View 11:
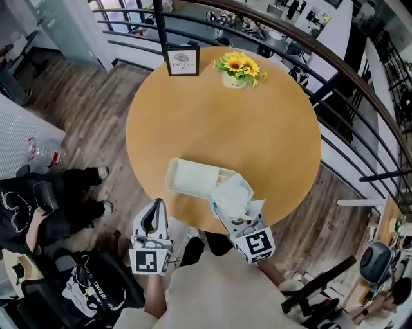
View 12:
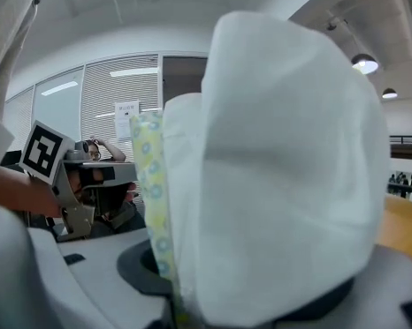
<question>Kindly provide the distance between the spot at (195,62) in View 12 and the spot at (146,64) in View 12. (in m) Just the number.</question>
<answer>0.63</answer>
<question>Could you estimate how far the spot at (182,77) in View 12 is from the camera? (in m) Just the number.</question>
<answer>1.56</answer>
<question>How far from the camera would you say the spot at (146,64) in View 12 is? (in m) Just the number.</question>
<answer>1.35</answer>
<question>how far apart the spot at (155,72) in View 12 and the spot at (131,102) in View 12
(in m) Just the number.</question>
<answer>0.46</answer>
